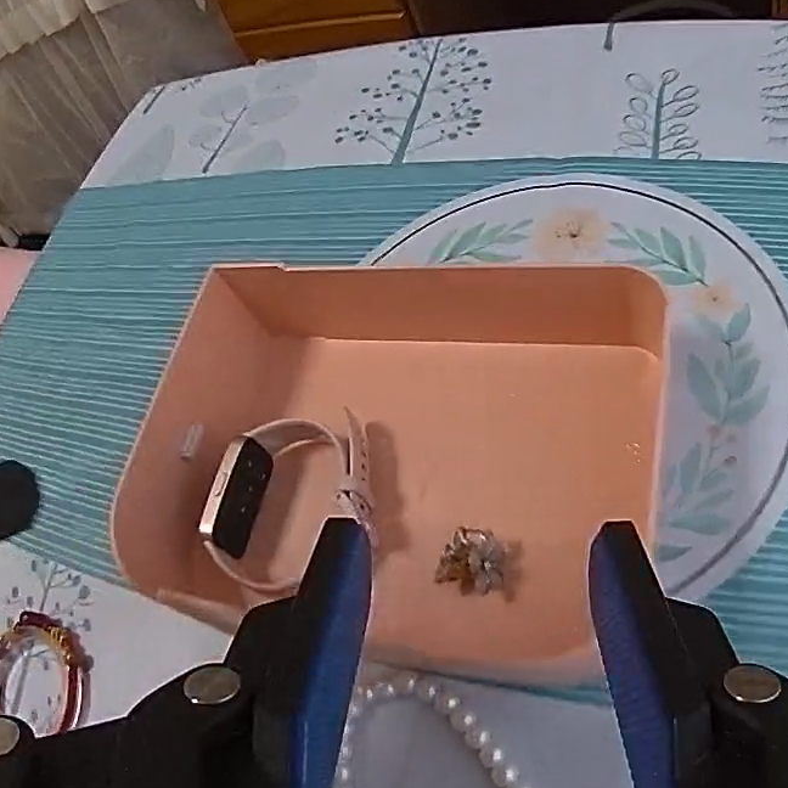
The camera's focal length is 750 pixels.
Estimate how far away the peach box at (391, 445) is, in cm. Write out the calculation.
Real size ≈ 13.2 cm
Endpoints: (366, 644), (414, 267)
Apparent size = √((414 − 366)² + (644 − 267)²) = 380 px
Depth = focal length × real size ÷ apparent size = 750 × 13.2 ÷ 380 = 26.1 cm
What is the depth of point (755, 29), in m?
0.362
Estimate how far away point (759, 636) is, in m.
0.205
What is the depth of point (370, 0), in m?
0.970
